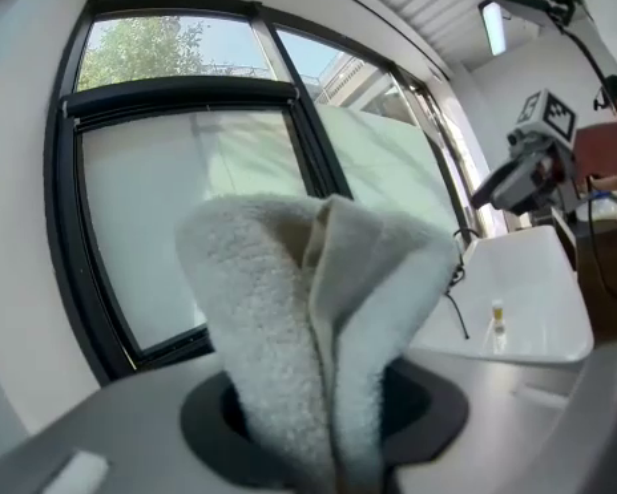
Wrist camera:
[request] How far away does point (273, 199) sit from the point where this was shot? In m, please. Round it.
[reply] 0.08 m, roughly.
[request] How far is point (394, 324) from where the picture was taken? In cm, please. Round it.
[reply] About 7 cm from the camera.
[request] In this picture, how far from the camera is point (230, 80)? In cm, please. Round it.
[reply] The depth is 58 cm.
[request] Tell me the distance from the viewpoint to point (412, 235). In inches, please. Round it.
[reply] Depth: 3 in.
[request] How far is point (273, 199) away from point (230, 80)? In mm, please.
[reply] I'd say 832 mm.
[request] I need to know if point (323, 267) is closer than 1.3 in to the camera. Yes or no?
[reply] no
